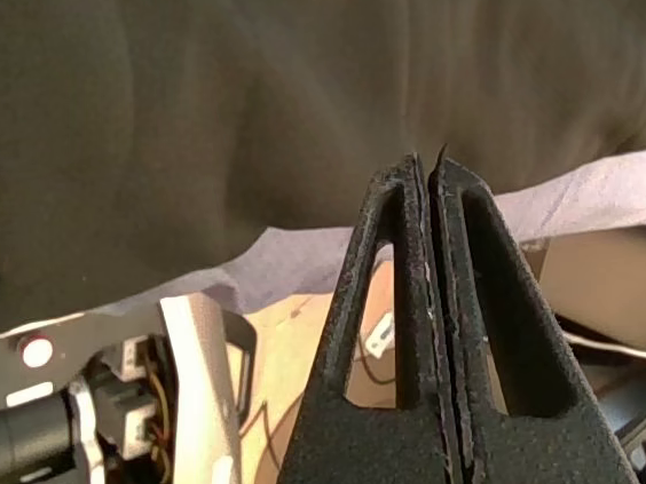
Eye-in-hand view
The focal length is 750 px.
depth at point [16, 461]: 30.3 inches
range to point [132, 50]: 7.9 inches
depth of point [632, 116]: 16.7 inches
measured distance point [132, 50] to point [632, 116]: 12.7 inches
farther item, point [171, 365] vs point [339, 114]: point [171, 365]
